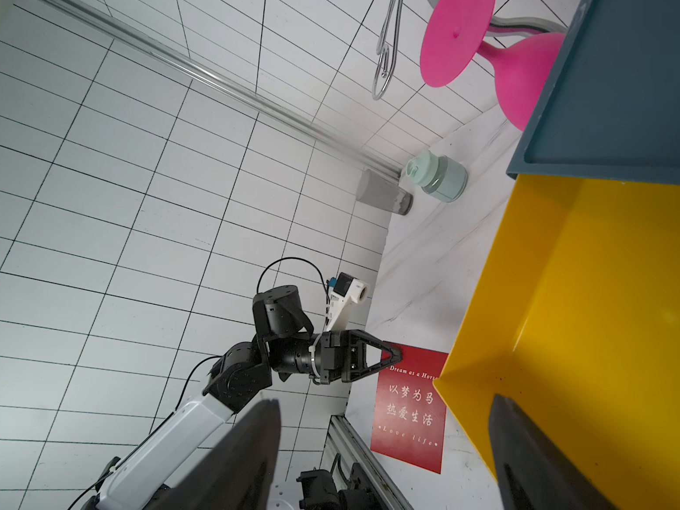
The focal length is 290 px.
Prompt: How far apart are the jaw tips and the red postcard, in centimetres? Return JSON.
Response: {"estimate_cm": 34.6}

